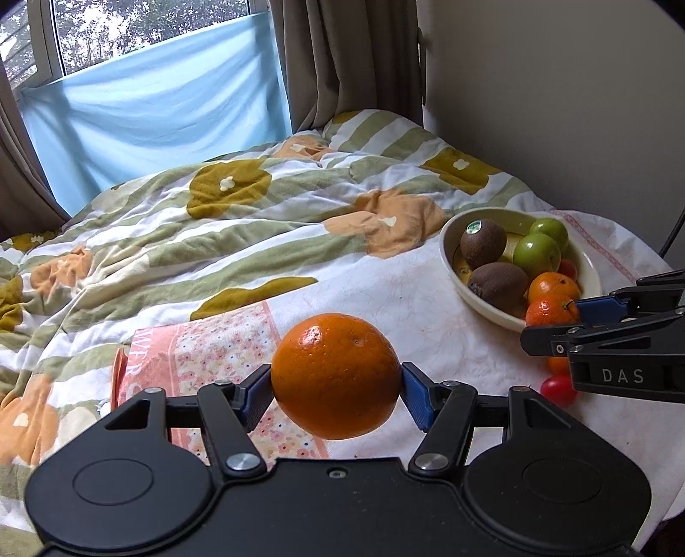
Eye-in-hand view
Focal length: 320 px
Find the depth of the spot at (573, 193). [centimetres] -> approximately 77.9cm
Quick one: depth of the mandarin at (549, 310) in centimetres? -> approximately 16.5cm
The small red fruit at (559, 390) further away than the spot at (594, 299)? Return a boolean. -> true
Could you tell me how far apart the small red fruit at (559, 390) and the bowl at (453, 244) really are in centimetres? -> approximately 20.3cm
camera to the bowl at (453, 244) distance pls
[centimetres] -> approximately 35.0cm
